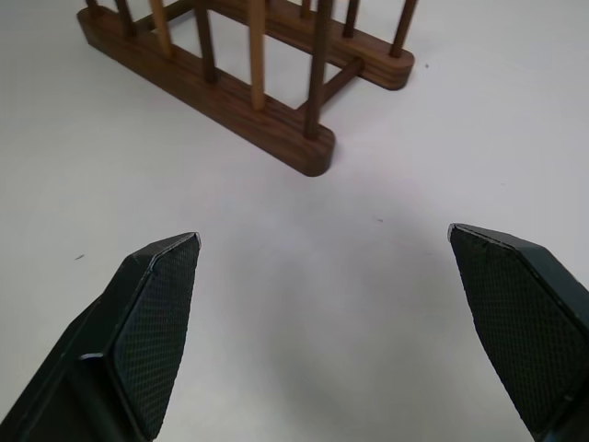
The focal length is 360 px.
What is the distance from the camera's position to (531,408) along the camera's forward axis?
0.069 metres

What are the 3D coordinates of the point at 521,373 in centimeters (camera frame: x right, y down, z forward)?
(4.6, 3.0, 7.1)

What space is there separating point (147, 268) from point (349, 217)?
136mm

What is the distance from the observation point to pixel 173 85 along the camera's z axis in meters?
0.237

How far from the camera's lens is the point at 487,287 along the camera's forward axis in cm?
8.4

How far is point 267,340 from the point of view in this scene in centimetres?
15.4

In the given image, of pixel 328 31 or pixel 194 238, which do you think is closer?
pixel 194 238

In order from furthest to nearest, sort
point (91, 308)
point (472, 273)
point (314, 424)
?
point (314, 424), point (472, 273), point (91, 308)

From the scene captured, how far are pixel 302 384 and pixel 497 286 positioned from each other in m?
0.092

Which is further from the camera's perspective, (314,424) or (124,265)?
(314,424)

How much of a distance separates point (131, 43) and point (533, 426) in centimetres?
28.4

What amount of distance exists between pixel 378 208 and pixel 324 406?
0.103m

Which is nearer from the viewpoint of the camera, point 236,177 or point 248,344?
point 248,344

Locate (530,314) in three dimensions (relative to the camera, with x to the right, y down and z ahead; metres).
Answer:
(0.046, 0.018, 0.069)

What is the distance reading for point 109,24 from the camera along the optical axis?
0.257m

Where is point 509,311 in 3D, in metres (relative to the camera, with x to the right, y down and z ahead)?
(0.046, 0.019, 0.075)

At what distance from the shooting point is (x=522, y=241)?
0.257 ft

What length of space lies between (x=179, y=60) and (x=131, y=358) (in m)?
0.224

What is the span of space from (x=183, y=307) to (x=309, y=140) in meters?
0.138

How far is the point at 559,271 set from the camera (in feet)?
0.224

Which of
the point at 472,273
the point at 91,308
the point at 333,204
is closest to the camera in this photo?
the point at 91,308

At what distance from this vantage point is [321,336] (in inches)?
6.08

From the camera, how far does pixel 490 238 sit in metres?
0.084
